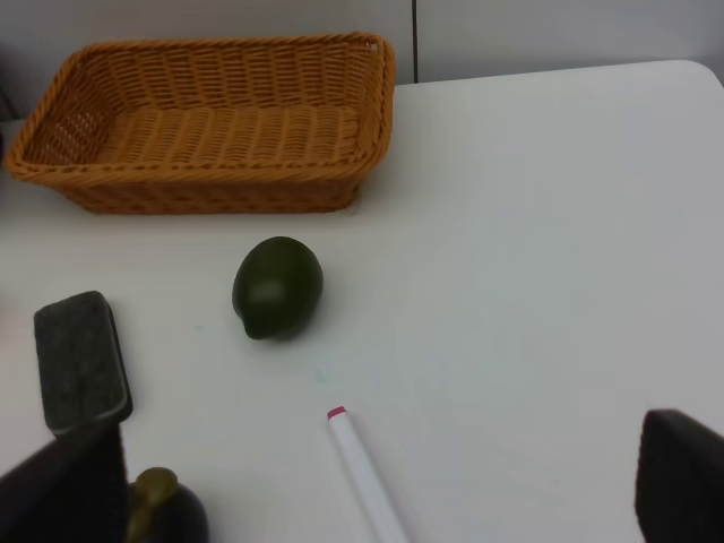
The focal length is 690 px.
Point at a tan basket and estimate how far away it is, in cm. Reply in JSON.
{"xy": [263, 125], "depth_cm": 64.8}
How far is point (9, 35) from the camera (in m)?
0.667
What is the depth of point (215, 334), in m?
0.479
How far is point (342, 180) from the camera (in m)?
0.505
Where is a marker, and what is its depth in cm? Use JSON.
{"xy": [365, 480], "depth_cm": 38.6}
